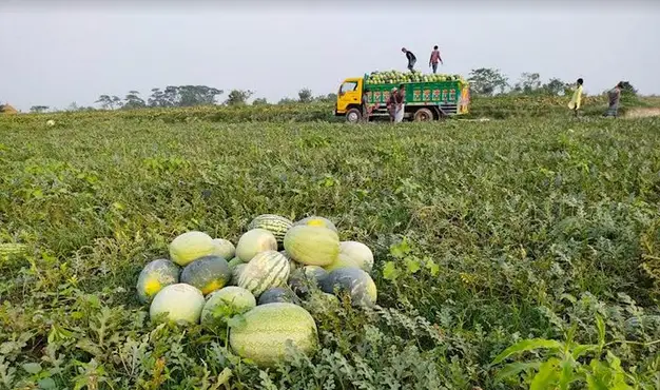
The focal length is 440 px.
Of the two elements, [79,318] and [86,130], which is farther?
[86,130]

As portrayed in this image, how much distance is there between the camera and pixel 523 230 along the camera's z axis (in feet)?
10.6

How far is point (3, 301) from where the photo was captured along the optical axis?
106 inches

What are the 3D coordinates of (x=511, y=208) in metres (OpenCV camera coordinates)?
(1.43, 0.10, 3.47)

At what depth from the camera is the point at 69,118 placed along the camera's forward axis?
96.3 feet

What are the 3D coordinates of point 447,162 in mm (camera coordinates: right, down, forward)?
(1406, -385, 5281)

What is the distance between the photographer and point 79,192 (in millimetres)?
4848

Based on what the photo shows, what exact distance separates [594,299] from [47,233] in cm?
395

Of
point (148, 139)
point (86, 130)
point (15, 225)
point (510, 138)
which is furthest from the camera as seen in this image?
point (86, 130)

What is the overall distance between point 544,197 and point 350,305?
256 cm

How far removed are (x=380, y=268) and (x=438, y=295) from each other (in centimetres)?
47

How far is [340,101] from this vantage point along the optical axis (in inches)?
839

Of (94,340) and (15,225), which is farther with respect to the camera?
(15,225)

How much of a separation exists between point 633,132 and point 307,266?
7.87 meters

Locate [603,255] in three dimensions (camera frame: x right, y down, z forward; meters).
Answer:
(1.73, 0.38, 2.79)

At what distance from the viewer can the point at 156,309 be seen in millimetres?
2307

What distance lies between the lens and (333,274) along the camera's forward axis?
251 centimetres

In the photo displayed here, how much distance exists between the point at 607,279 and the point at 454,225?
1.21 meters

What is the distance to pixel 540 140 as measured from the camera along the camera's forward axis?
6.97 meters

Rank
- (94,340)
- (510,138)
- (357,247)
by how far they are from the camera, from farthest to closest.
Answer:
(510,138) → (357,247) → (94,340)

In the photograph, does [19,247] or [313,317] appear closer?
[313,317]

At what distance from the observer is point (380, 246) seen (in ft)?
10.2

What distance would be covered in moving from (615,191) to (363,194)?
2.29m
